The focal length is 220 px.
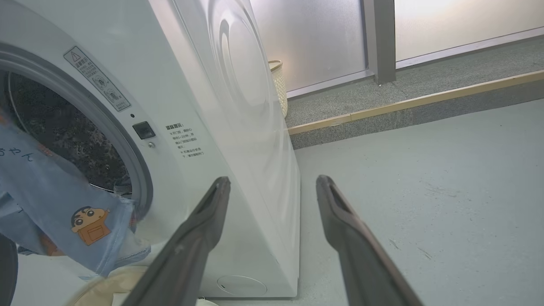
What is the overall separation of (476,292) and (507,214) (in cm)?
24.9

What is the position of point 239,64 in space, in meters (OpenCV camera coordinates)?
(-0.060, -0.159, 0.393)

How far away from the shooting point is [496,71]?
0.874m

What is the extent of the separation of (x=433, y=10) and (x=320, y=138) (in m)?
0.788

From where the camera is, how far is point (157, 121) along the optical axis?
266 mm

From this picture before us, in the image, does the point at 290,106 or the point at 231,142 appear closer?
the point at 231,142

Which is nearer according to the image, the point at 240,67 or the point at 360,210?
the point at 240,67

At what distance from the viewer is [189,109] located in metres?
0.254

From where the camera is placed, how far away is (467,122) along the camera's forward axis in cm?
86.2

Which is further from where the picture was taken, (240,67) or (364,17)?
(364,17)

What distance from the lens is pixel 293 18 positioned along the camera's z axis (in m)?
1.041

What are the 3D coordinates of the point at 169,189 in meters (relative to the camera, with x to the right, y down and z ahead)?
(-0.170, 0.061, 0.361)

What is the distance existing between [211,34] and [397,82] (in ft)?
3.428

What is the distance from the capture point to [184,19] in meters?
0.244

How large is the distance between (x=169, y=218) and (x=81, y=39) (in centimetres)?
30.5

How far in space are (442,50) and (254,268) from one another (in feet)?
4.311

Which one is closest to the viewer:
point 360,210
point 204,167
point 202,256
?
point 202,256

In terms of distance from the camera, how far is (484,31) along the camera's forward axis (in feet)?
3.257

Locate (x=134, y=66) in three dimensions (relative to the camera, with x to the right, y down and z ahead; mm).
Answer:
(-149, -94, 232)

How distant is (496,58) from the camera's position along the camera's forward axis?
0.953 meters

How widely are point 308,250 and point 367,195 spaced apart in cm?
27.0

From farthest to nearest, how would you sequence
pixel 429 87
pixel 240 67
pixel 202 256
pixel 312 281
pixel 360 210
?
pixel 429 87, pixel 360 210, pixel 312 281, pixel 240 67, pixel 202 256

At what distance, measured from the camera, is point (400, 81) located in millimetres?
1047
